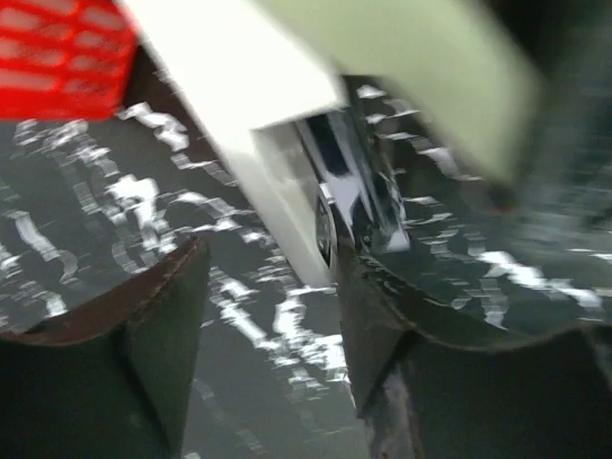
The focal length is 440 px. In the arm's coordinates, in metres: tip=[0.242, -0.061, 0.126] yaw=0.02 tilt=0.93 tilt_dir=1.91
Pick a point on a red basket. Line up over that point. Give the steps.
Red basket: at (21, 36)
Where the gripper would land: (349, 227)
Error right in the image ≈ -0.144 m
Error up in the image ≈ 0.098 m
Image right, in the arm's axes = (cos(yaw), sin(yaw)) = (cos(0.02), sin(0.02)) = (1.000, 0.020)
Image up, in the arm's axes = (-sin(yaw), cos(yaw)) = (-0.020, 1.000)
Move = error right · image right + error up · image up = -0.144 · (1.000, 0.020) + 0.098 · (-0.020, 1.000) = (-0.146, 0.095) m
New position = tip + move = (0.242, -0.061) + (-0.146, 0.095) = (0.096, 0.034) m
Distance to move = √((-0.146)² + 0.095²) = 0.174 m
Already lined up (within 0.02 m)? 0.174 ≥ 0.02, so no
